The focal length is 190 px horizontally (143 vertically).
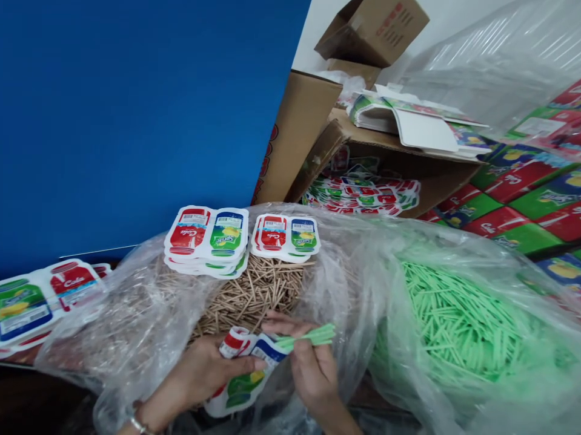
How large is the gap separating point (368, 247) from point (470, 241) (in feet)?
0.729

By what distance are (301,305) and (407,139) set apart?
0.477 m

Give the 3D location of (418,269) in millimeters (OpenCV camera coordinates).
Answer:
(269, 148, 465)

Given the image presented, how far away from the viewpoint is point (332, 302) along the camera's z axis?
0.319m

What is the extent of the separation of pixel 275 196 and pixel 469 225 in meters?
0.538

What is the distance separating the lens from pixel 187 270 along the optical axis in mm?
306

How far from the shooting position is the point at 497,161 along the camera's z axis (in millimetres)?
574

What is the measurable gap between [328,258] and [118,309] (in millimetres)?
344

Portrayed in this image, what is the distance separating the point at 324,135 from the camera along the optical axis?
550 millimetres

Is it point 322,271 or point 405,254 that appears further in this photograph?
point 405,254

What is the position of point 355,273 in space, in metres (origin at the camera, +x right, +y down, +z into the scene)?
(0.114, 0.135, 0.373)

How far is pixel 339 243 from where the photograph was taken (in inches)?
16.78

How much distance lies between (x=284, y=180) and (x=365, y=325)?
1.320 ft

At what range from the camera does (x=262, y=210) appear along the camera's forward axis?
1.514 feet

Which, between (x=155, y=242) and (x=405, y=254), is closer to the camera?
(x=155, y=242)

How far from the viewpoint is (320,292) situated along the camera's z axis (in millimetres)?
322

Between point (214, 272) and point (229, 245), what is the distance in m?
0.074

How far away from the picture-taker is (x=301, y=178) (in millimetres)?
619

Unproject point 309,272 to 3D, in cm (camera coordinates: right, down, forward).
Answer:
(3.1, 13.4, 36.4)

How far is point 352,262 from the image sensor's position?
1.274 ft
